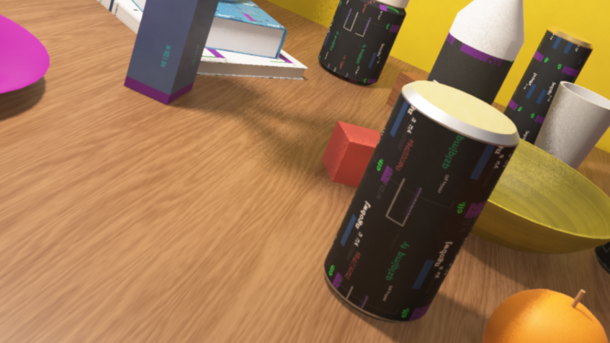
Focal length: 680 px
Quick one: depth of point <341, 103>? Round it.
68 centimeters

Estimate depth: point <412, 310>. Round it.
37 centimeters

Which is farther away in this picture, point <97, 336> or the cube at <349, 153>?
the cube at <349, 153>

